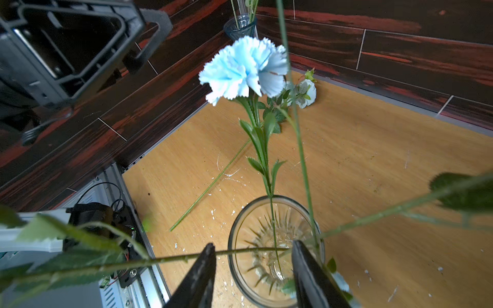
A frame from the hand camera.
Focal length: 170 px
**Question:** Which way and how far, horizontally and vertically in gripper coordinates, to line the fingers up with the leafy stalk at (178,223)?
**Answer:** Left by 7.4 in, then down by 10.5 in.

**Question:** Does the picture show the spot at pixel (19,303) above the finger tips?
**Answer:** No.

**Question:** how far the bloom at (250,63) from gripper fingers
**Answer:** 4.8 in.

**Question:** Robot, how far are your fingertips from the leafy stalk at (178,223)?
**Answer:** 16.4 in.

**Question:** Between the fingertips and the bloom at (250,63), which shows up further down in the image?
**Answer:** The fingertips.

